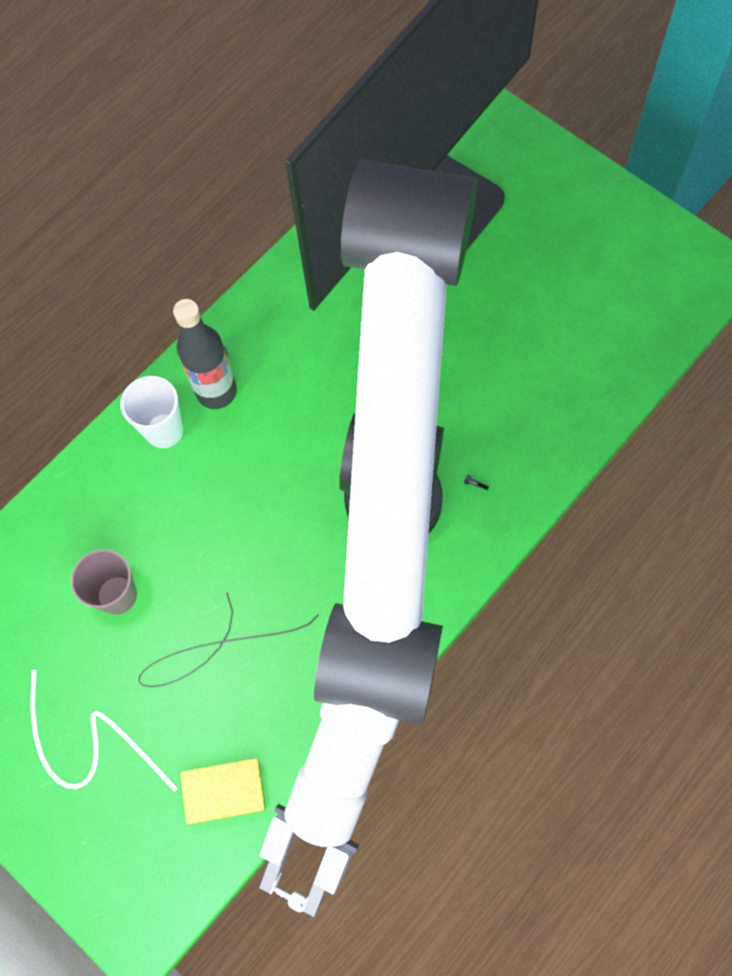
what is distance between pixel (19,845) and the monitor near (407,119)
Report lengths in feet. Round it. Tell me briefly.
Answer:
About 3 feet apart.
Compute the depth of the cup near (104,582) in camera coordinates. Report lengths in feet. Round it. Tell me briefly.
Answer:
5 feet, roughly.
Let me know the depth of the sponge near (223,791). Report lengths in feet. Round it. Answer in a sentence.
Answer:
I'd estimate 4 feet.
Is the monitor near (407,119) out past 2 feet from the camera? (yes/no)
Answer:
Yes.
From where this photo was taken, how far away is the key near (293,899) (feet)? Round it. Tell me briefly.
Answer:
Maybe 4 feet.
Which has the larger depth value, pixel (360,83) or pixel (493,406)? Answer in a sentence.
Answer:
It's pixel (493,406).
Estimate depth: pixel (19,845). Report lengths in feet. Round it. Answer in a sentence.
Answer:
I'd estimate 4 feet.
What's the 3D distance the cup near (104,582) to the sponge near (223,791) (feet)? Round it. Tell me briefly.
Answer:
About 1 foot.
